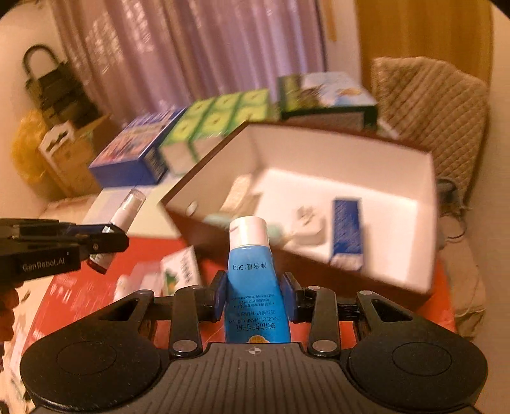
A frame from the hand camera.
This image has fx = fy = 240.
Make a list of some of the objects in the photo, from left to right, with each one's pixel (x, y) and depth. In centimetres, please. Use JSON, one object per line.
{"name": "purple curtain", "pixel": [132, 58], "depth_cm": 121.2}
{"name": "blue box", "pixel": [133, 158], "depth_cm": 50.3}
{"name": "green box", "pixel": [176, 150], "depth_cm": 50.1}
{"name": "white small box", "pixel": [179, 269], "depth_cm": 34.1}
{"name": "green box", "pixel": [199, 108], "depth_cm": 60.8}
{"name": "green box", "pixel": [215, 124], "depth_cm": 50.0}
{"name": "green box", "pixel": [227, 102], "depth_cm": 58.7}
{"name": "green box", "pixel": [256, 97], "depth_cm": 57.3}
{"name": "green box", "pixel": [259, 113], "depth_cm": 49.9}
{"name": "open cardboard box", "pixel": [293, 167], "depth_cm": 46.3}
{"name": "white charger", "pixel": [308, 227], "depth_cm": 33.9}
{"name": "green box", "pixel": [334, 98], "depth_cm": 41.6}
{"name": "blue box", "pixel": [347, 253], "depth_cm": 25.8}

